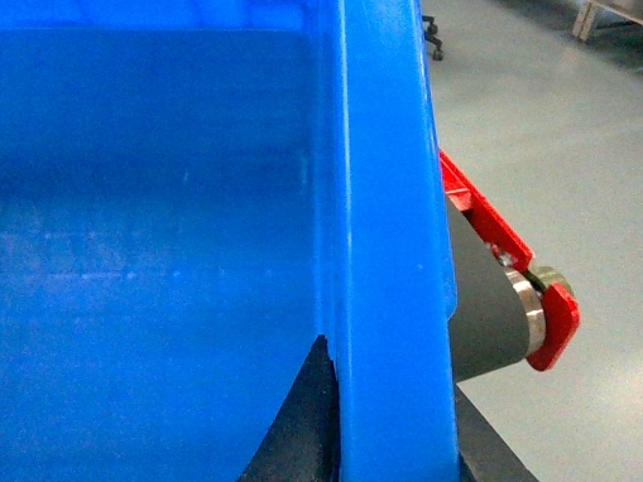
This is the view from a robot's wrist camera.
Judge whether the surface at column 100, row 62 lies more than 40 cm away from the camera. Nope
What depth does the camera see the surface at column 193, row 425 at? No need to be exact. Around 21 cm
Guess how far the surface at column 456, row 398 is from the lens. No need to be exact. Around 7 cm
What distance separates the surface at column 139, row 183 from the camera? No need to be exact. Around 25 cm
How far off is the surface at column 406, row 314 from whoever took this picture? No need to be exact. Around 7 cm
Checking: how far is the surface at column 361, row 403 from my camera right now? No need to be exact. Around 7 cm
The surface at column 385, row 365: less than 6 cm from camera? Nope
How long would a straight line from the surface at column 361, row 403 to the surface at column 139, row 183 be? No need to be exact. Around 21 cm
